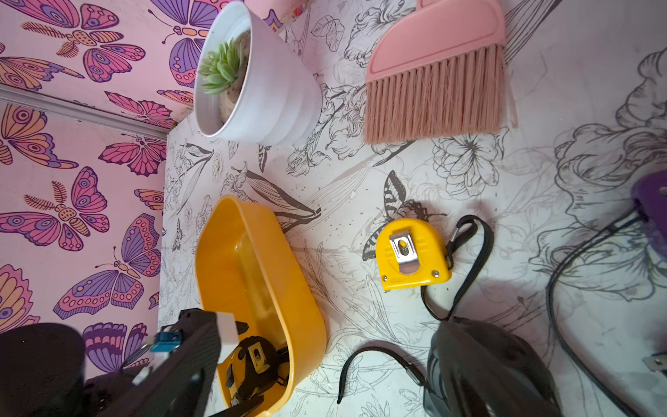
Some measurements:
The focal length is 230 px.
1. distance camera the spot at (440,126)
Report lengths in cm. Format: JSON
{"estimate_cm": 19.8}
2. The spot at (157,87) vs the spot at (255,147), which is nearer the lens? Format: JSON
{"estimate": "spot at (255,147)"}
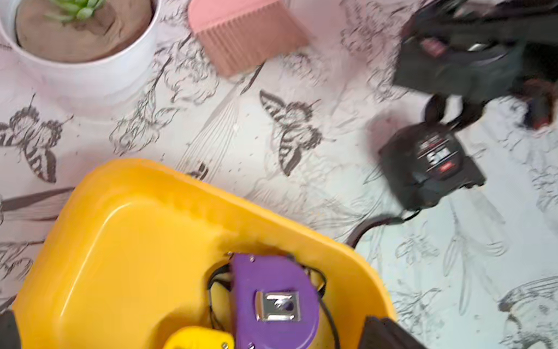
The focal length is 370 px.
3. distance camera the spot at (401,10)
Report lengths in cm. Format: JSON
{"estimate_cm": 47.6}
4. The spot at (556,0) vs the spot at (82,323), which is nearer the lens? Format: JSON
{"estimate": "spot at (556,0)"}
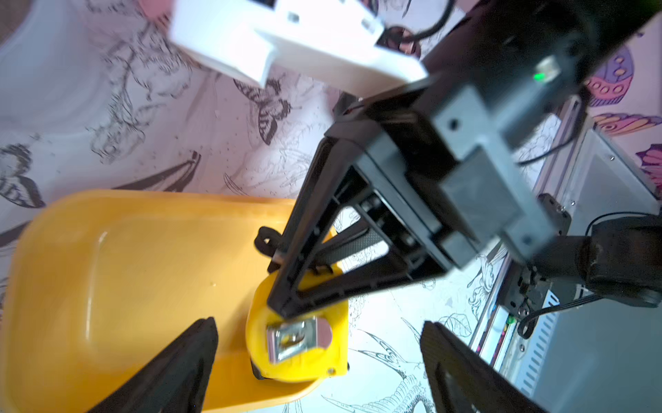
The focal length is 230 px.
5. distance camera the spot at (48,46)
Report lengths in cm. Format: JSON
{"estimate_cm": 14.4}
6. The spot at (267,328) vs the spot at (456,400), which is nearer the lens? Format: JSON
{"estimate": "spot at (456,400)"}
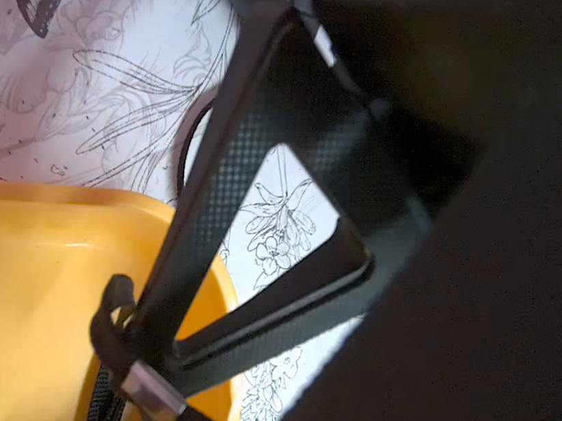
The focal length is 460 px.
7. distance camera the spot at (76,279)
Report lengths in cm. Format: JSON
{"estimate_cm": 19.3}
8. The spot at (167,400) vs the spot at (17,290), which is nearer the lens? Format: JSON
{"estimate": "spot at (167,400)"}
